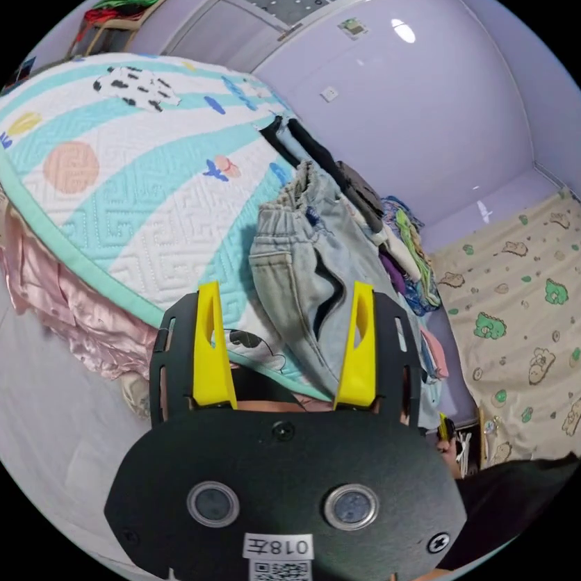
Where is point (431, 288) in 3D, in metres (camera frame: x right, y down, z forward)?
(1.307, -0.008, 1.538)

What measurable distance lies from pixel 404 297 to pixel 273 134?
1475 mm

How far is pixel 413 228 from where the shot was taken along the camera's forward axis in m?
1.820

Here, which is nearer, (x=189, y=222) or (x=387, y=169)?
(x=189, y=222)

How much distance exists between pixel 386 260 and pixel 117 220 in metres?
1.185

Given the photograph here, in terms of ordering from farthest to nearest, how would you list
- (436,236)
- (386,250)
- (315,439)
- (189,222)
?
(436,236) > (386,250) > (189,222) > (315,439)

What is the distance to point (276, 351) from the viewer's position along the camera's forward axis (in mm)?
289

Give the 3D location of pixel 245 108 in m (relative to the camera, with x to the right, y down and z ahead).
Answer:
(-0.178, -0.716, 0.552)

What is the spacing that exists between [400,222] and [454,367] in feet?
4.721

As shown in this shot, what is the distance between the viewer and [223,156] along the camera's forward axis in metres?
0.317

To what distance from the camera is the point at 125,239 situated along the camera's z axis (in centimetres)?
15.9

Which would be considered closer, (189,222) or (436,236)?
(189,222)

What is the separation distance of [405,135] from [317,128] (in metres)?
0.881

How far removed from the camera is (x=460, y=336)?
1237mm

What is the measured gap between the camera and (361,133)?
1.413 m

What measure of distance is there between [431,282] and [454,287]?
256 millimetres

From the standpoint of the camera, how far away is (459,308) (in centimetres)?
134.0

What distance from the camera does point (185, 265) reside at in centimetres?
20.9

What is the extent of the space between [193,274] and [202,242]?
4.5 centimetres

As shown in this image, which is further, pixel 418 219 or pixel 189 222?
pixel 418 219

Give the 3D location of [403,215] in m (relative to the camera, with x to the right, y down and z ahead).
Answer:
(1.191, -0.771, 1.756)

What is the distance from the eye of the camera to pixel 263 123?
2.029 feet

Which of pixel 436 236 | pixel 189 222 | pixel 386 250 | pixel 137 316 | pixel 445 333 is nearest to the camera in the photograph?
pixel 137 316
